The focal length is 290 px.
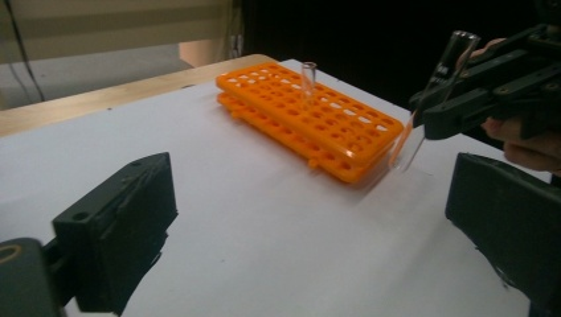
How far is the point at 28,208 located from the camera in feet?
0.83

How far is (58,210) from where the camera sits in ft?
0.84

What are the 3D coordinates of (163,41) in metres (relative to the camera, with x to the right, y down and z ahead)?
(-0.652, -0.654, 1.594)

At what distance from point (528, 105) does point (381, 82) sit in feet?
3.39

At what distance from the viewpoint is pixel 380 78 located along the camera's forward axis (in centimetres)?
114.1

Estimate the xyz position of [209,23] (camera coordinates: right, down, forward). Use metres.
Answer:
(-0.424, -0.814, 1.717)

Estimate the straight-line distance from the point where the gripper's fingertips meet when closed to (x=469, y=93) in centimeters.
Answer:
14.3

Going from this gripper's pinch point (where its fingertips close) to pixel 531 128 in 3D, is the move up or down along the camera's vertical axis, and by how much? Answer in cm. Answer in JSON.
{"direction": "up", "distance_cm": 2.2}

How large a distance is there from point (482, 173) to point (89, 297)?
105 millimetres

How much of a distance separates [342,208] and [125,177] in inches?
10.33

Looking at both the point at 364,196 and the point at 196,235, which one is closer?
the point at 196,235

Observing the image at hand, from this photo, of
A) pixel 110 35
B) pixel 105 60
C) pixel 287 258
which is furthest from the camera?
pixel 105 60

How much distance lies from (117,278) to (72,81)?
2.19 meters

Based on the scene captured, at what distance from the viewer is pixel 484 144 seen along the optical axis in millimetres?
452

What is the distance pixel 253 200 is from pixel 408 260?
0.16 metres

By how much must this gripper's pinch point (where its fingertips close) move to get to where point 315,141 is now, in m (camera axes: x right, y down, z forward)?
(0.030, -0.021, 0.218)

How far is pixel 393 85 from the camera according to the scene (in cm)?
110.7

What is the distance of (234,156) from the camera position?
1.156 feet

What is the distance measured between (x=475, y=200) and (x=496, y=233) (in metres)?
0.01

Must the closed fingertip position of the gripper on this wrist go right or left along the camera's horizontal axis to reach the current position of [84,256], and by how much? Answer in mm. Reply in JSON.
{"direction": "left", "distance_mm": 50}

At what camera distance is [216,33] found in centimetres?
179.0

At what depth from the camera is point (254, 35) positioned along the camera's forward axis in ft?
4.75

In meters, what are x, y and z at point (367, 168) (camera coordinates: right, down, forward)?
(0.098, 0.011, 0.323)

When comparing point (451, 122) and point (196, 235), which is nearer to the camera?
point (451, 122)

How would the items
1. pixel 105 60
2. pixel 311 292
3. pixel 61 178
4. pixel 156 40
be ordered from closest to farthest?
pixel 311 292 → pixel 61 178 → pixel 156 40 → pixel 105 60

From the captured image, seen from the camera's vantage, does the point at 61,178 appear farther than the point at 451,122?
Yes

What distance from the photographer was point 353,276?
24.7 cm
